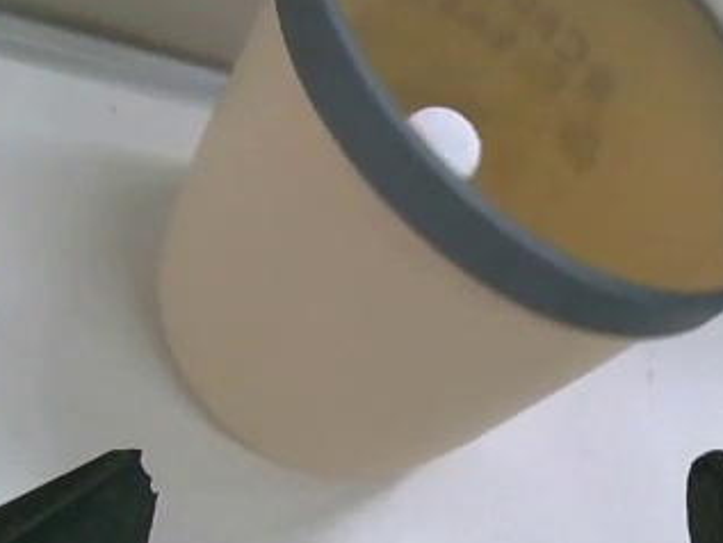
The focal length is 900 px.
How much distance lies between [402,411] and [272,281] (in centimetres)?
8.2

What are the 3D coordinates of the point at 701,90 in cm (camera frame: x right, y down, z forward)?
(16.7, -8.9, 43.5)

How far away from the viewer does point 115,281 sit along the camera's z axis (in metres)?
0.494

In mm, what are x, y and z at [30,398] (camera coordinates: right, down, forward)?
(-157, 61, 439)

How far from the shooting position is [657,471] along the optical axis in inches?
23.97

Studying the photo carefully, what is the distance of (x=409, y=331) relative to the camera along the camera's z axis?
342 mm

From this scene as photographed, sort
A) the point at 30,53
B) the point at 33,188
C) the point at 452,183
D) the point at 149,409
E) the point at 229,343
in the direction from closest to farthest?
the point at 452,183, the point at 229,343, the point at 149,409, the point at 33,188, the point at 30,53

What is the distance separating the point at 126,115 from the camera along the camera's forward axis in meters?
0.556

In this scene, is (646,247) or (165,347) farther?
(165,347)

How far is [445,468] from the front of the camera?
0.527 metres

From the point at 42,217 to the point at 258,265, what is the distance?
173 mm

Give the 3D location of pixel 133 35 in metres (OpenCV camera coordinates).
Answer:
(-0.141, -0.146, 0.592)

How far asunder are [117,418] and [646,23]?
0.330 metres

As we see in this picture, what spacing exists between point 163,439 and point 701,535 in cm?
36.2

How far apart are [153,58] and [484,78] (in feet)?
0.706

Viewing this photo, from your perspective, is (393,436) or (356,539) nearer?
(393,436)

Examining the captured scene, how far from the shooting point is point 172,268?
1.504 ft

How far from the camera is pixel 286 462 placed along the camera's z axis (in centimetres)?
47.4

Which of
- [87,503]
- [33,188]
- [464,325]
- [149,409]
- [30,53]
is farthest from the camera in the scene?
[30,53]

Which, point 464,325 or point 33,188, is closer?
point 464,325

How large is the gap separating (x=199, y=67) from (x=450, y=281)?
35.1 cm

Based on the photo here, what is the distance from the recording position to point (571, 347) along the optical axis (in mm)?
331

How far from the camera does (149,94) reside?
57.2cm
